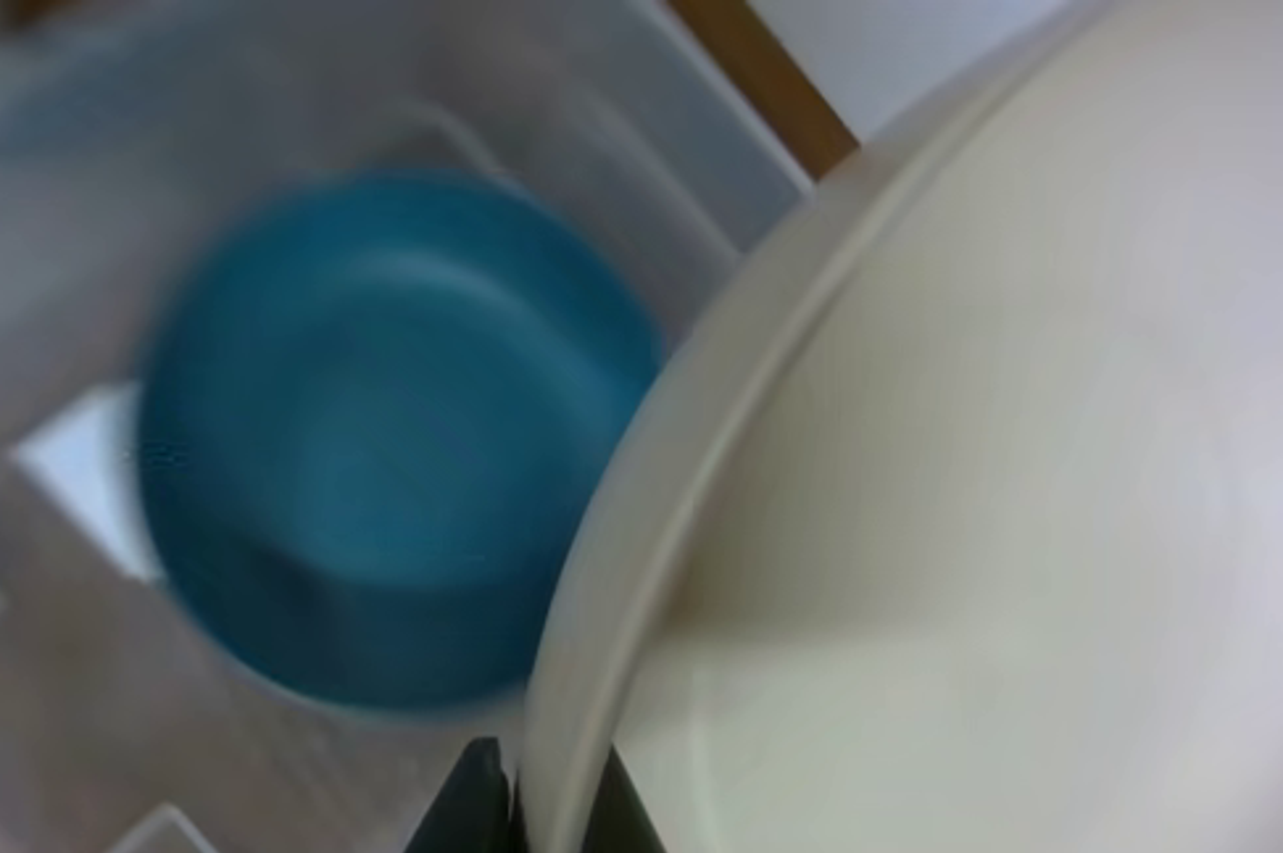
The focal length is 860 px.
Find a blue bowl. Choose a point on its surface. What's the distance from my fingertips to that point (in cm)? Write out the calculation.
Where the fingertips would meet: at (514, 785), depth ≈ 9.5 cm
Blue bowl: at (404, 356), depth ≈ 35.7 cm
Ahead = object depth − fingertip depth = 35.7 − 9.5 = 26.2 cm
Right of the fingertips ≈ -4.7 cm
Down from the fingertips ≈ -8.2 cm
Distance = √(ahead² + right² + down²) = √(26.2² + (-4.7)² + (-8.2)²) = 27.9 cm
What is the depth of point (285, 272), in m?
0.336
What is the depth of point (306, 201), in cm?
32.3
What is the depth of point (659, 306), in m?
0.383
